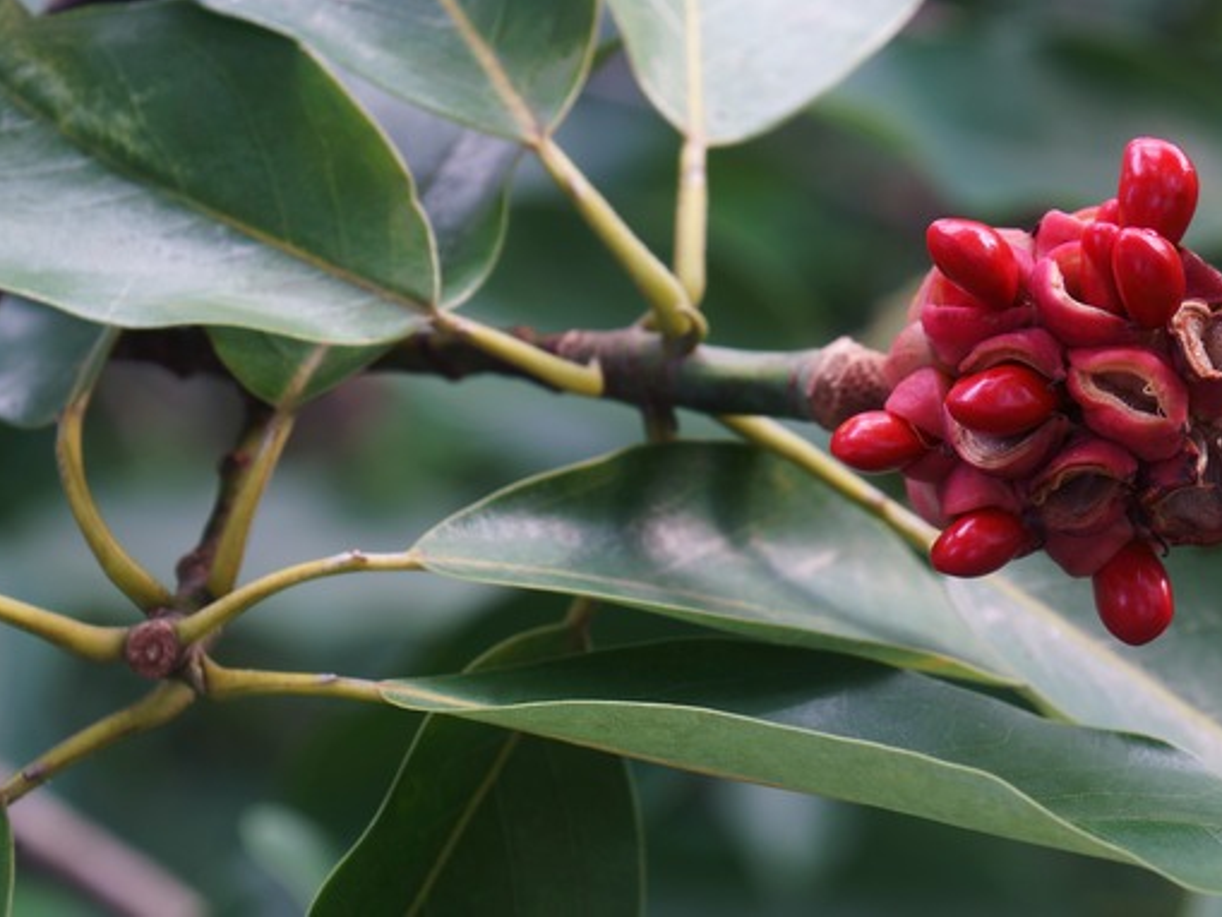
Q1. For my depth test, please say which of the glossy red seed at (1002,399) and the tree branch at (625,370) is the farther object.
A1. the tree branch

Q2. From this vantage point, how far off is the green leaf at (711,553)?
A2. 33.1 centimeters or so.

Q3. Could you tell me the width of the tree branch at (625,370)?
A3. Approximately 0.7 centimeters.

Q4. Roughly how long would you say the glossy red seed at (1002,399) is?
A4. My estimate is 1.1 centimeters.

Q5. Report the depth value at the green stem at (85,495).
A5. The depth is 33.2 centimeters.

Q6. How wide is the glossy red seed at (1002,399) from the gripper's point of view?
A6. Looks like 0.7 centimeters.

